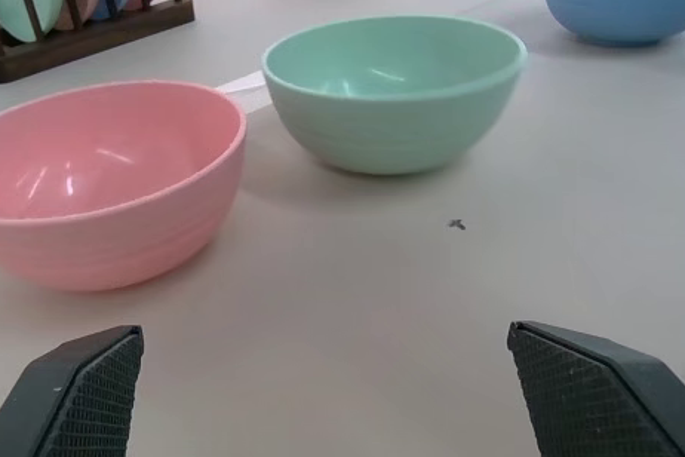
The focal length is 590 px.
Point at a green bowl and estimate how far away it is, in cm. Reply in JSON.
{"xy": [387, 67], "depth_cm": 37.4}
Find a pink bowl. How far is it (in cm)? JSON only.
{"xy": [94, 187], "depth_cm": 31.9}
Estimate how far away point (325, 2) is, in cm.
63.1
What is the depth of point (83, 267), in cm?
22.9
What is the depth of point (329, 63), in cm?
36.4
